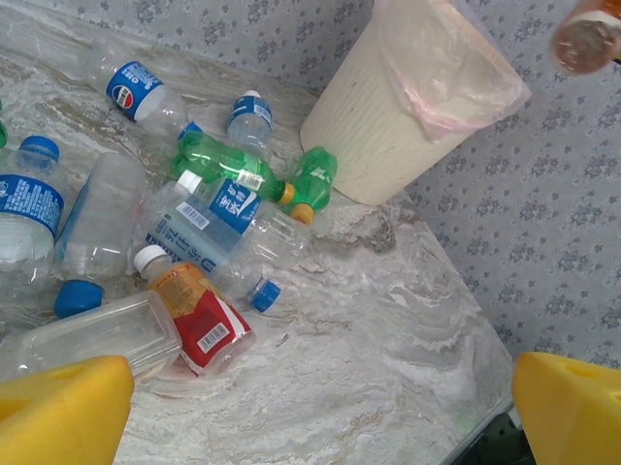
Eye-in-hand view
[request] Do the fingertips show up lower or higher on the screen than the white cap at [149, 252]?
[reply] Lower.
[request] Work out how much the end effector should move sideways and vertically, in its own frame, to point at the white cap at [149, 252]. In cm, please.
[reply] 15.9 cm to the left; 9.8 cm down.
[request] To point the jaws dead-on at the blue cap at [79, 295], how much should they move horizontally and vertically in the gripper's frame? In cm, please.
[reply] 18.2 cm to the left; 9.5 cm down.
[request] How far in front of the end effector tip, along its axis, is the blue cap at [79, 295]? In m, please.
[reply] 0.166 m.
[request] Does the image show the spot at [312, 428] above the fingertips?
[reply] No.
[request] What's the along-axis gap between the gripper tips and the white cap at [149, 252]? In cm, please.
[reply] 24.3 cm.
